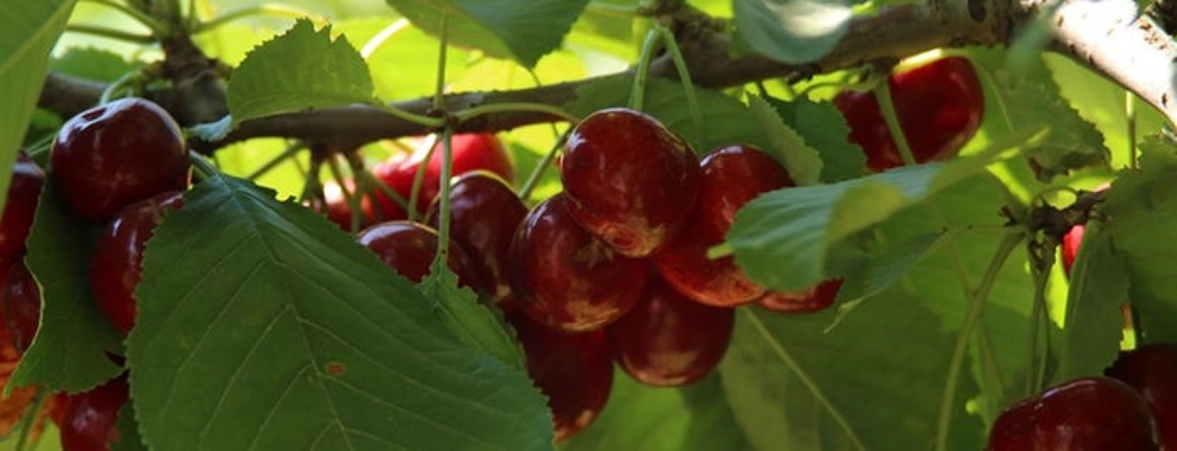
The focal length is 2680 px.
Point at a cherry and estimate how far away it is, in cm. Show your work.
Position in the image: (714, 222)
Edges: (692, 298), (748, 147)
Size in pixels = sqrt((748 - 692)**2 + (298 - 147)**2) = 161 px
Physical size ~ 2.5 cm
Distance from the camera = focal length * physical size / size in pixels = 2680 * 2.5 / 161 = 41.6 cm
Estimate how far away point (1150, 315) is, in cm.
42.8
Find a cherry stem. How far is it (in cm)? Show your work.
Position in the image: (682, 76)
Edges: (660, 24), (701, 132)
Size in pixels = sqrt((701 - 660)**2 + (132 - 24)**2) = 116 px
Physical size ~ 1.9 cm
Distance from the camera = focal length * physical size / size in pixels = 2680 * 1.9 / 116 = 43.9 cm
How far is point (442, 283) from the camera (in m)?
0.413
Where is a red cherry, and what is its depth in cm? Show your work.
Position in the image: (918, 111)
Edges: (851, 137), (980, 91)
Size in pixels = sqrt((980 - 851)**2 + (137 - 91)**2) = 137 px
Physical size ~ 2.5 cm
Distance from the camera = focal length * physical size / size in pixels = 2680 * 2.5 / 137 = 48.9 cm
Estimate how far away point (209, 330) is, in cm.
39.4
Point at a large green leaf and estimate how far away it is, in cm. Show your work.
Position in the image: (66, 305)
Edges: (51, 184), (73, 391)
Size in pixels = sqrt((73 - 51)**2 + (391 - 184)**2) = 208 px
Physical size ~ 3.2 cm
Distance from the camera = focal length * physical size / size in pixels = 2680 * 3.2 / 208 = 41.2 cm
